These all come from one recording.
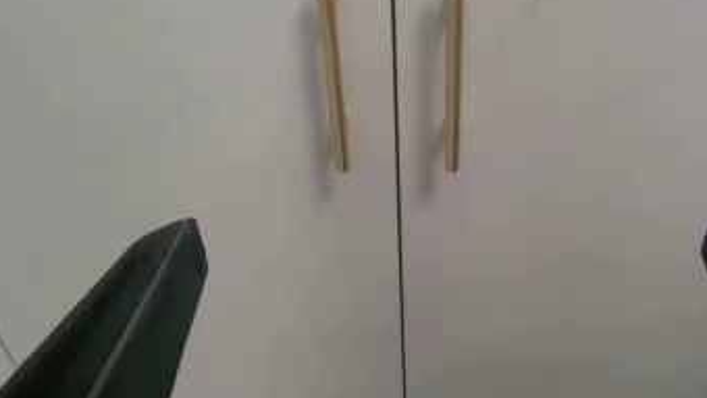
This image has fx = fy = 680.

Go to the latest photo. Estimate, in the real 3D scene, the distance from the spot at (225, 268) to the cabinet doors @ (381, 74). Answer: Close to 21.5 centimeters.
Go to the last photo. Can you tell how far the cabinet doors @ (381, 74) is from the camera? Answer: Roughly 45.6 centimeters.
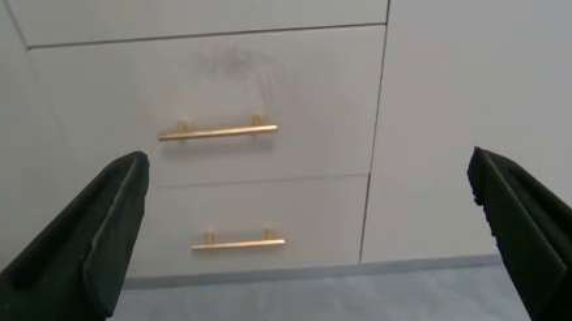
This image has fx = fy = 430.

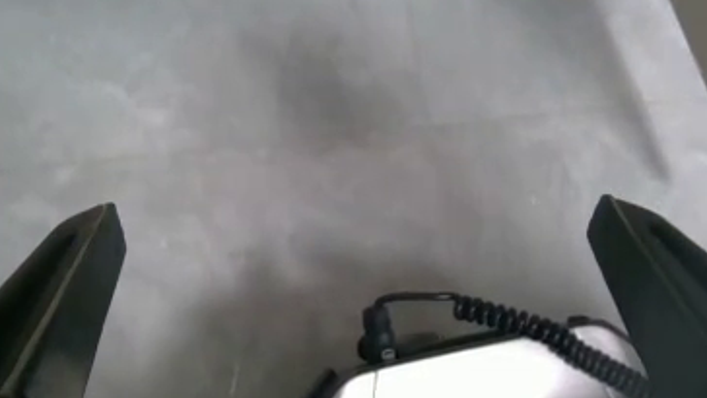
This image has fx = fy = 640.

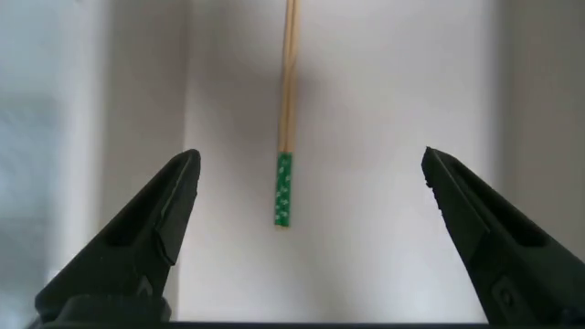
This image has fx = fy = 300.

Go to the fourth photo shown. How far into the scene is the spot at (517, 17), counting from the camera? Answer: 27.3 centimeters from the camera.
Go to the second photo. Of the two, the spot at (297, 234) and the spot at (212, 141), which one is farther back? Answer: The spot at (297, 234), I'd say.
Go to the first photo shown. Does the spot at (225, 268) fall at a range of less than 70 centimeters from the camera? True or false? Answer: True
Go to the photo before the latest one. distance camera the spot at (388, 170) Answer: About 75.6 centimeters.
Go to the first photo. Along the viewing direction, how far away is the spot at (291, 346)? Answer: I'd estimate 61.9 centimeters.
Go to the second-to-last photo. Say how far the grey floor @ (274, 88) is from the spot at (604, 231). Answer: It comes to 64.0 centimeters.
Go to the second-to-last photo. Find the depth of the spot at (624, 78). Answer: That's 85.2 centimeters.
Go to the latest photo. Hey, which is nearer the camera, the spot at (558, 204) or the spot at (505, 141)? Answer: The spot at (558, 204), it seems.
